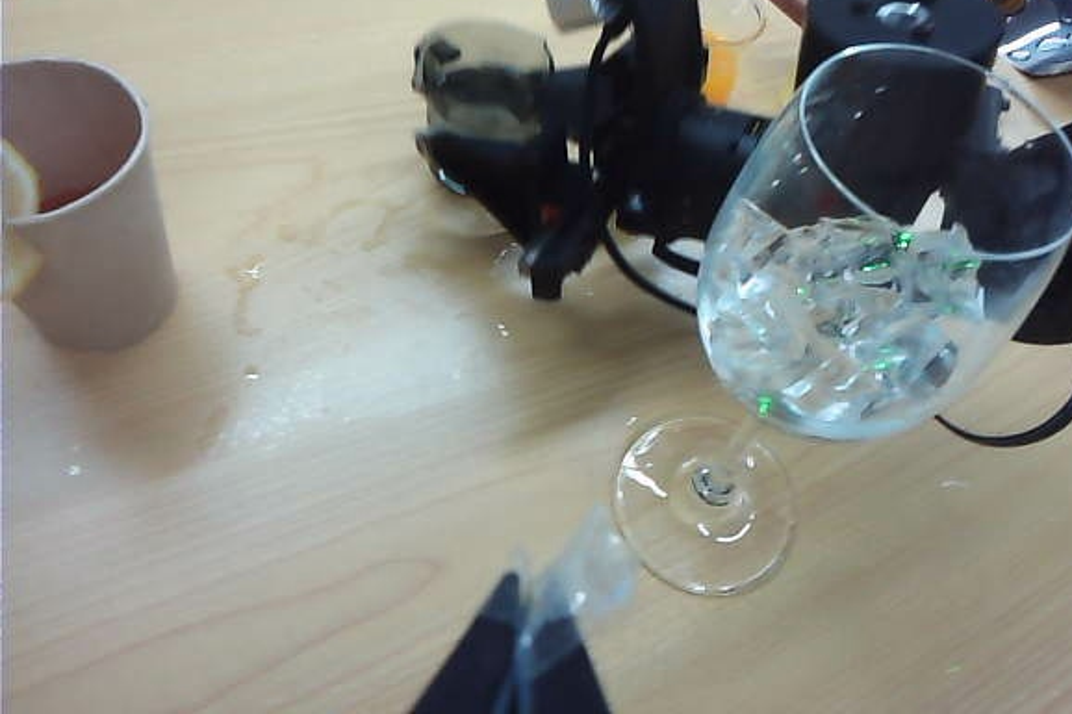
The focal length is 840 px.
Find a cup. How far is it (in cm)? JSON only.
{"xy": [101, 292], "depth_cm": 30.0}
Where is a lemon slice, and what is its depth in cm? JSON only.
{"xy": [23, 190], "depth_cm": 26.1}
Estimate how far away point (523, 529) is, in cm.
31.8
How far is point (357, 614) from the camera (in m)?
0.291
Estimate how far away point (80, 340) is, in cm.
32.1
